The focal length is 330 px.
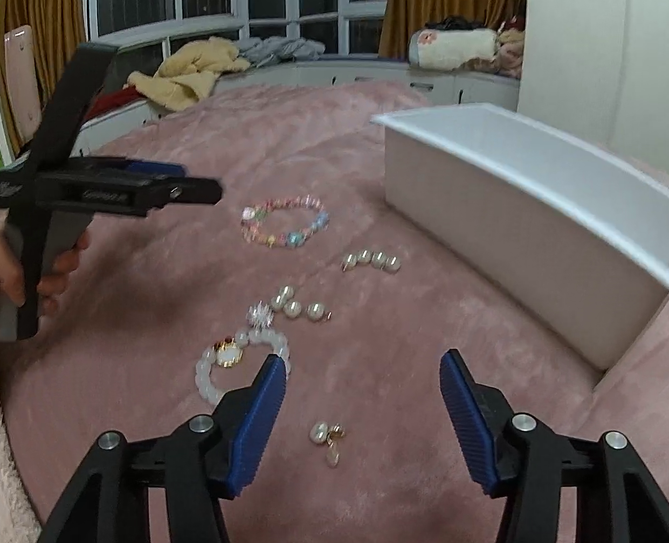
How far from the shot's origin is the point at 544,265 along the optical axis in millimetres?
193

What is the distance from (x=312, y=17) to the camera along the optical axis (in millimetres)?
2196

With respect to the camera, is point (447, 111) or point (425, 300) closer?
point (425, 300)

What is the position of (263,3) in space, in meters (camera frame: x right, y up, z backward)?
(-0.647, 2.211, -2.034)

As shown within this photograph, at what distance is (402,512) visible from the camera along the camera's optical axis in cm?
13.2

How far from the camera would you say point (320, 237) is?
0.299m

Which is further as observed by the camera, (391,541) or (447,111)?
(447,111)

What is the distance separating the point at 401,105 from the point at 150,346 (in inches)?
26.88

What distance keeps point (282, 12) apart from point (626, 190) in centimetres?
306.1

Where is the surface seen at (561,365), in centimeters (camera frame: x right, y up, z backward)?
(15.5, -6.6, -18.2)

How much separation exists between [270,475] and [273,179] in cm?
30.8

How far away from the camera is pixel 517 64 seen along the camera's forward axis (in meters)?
1.171

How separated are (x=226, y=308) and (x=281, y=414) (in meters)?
0.095

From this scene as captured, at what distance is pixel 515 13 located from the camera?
4.009ft

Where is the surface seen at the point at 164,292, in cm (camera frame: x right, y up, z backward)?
(-14.0, -1.7, -24.5)

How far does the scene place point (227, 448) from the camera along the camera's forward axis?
0.064 m

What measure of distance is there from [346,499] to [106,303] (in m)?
0.242

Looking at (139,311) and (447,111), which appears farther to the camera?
(447,111)

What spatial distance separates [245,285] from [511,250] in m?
0.204

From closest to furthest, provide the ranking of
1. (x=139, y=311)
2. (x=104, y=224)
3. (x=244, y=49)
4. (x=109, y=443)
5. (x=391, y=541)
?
1. (x=109, y=443)
2. (x=391, y=541)
3. (x=139, y=311)
4. (x=104, y=224)
5. (x=244, y=49)

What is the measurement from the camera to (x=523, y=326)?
21.0 cm

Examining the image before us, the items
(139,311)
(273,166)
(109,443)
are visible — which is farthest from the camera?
(273,166)

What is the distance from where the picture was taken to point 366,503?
13.8 centimetres
